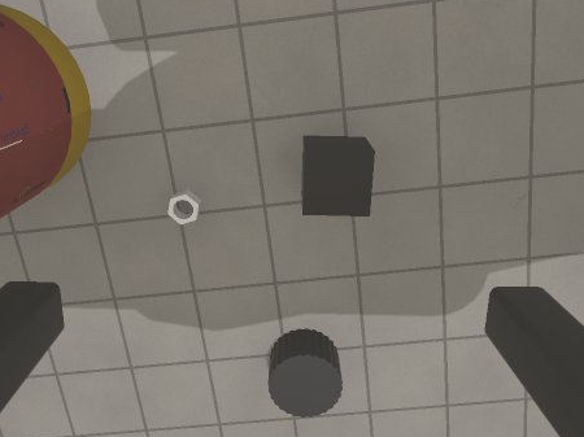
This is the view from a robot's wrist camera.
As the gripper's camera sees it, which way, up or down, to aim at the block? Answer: Up.
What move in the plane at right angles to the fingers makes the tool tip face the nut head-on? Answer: Left 0.032 meters, then up 0.003 meters.
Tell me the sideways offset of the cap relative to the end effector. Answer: Right 0.010 meters.
